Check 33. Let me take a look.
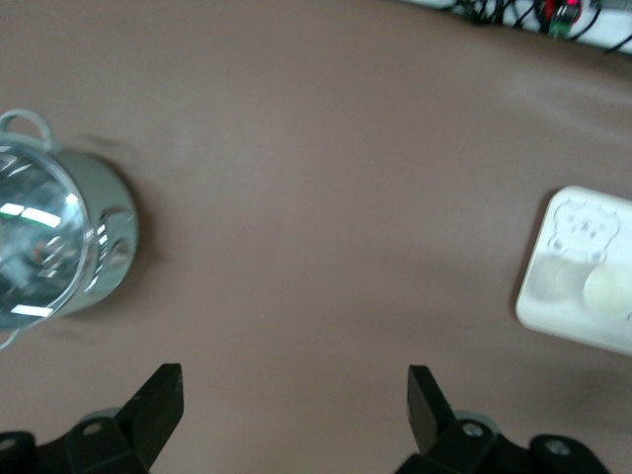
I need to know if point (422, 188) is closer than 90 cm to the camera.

yes

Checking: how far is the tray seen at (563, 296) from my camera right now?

Close to 59.2 cm.

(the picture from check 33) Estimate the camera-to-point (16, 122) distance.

About 58.5 cm from the camera.

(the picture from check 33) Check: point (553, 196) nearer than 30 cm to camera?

no

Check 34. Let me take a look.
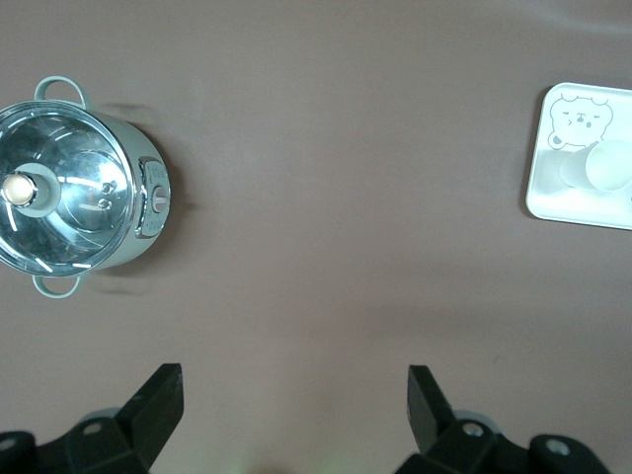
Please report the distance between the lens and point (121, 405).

Estimated at 69.4 cm.

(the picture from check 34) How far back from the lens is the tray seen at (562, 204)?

Somewhere near 63.7 cm.

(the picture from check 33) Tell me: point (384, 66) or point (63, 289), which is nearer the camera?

Point (63, 289) is the nearer one.

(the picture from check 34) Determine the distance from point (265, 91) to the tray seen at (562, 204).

Somewhere around 53.1 cm.

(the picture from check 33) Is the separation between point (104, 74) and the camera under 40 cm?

no

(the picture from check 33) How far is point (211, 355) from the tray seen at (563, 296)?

Close to 56.3 cm.

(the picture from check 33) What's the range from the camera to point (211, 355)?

61.5 cm, roughly.

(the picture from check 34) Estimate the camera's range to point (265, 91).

Estimated at 63.2 cm.

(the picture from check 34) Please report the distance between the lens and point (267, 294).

Looks like 66.8 cm.

